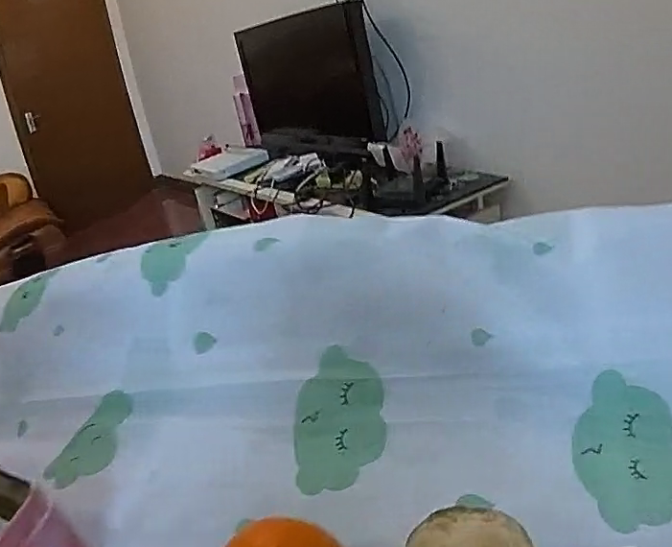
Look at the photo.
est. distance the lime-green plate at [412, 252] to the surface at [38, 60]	not visible
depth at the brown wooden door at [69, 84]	3.87 m
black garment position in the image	not in this picture
